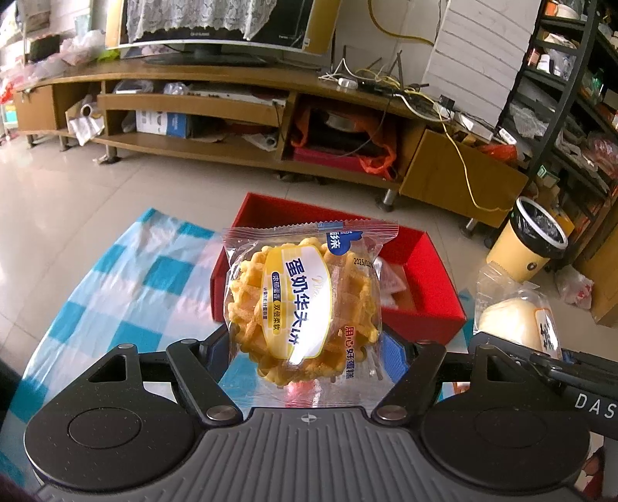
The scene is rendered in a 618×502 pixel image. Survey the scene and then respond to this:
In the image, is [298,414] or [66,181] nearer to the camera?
[298,414]

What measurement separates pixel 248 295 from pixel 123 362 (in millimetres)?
68

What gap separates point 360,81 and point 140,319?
0.872 meters

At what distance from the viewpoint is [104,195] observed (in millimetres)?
793

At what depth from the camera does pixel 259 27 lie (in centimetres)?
71.0

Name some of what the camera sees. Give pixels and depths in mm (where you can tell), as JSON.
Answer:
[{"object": "blue-and-white checked cloth", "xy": [128, 286], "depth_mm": 303}, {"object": "open red cardboard box", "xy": [429, 286], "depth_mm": 386}, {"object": "clear-wrapped yellow waffle cake", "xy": [303, 309]}]

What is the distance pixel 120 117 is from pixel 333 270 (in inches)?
45.12

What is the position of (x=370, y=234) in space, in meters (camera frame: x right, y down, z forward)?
(0.032, -0.014, 0.150)

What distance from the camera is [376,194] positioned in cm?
107.8

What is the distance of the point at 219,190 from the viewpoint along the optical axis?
91.2 cm

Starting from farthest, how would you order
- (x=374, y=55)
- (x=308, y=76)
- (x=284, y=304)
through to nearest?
(x=374, y=55) > (x=308, y=76) > (x=284, y=304)

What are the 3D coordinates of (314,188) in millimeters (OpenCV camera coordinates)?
(20, -265, 1022)

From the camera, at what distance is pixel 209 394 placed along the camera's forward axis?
0.068m

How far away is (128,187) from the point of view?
32.97 inches

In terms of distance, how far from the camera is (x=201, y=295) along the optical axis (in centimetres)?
32.7

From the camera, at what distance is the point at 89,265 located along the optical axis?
603 millimetres

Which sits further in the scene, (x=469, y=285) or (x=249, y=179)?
(x=249, y=179)

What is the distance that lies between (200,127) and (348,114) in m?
0.520
